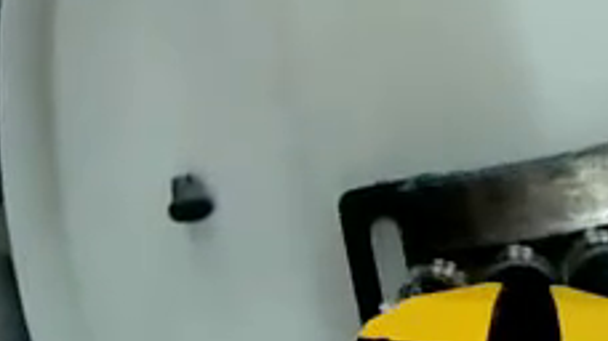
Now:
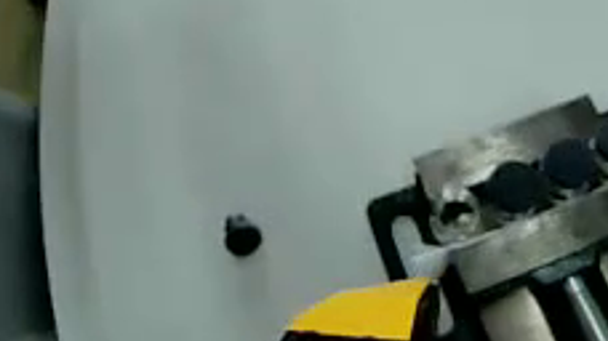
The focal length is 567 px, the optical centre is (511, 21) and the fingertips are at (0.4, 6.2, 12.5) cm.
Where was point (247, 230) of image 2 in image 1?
[198, 201]
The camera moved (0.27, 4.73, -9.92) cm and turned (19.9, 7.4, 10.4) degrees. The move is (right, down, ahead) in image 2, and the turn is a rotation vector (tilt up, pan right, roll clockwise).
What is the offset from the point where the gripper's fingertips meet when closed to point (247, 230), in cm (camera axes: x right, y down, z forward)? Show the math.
Same point in image 1: (198, 201)
Lens distortion: large, but it mostly cancels out here
With the camera's turn undone = (198, 201) rotated by (-19.9, -7.4, -10.4) degrees = (76, 577)
Disparity in y = 577 − 230 = 347 px
Pixels from centre = 577 − 21 = 556 px
Depth = (focal length × move down − pixels from centre × move ahead) ÷ disparity = (567 × 4.73 − 556 × (-9.92)) ÷ 347 = (2681.91 − (-5515.52)) ÷ 347 = 8197.43 ÷ 347 = 23.6 cm
Right of the camera ≈ -12.6 cm
Down from the camera ≈ 10.0 cm
From the fingertips = (right, down, depth) − fingertips = (-12.6, 10.0, 23.6) − (0.4, 6.2, 12.5) = (-13.0, 3.8, 11.1) cm
Between the fingers? no
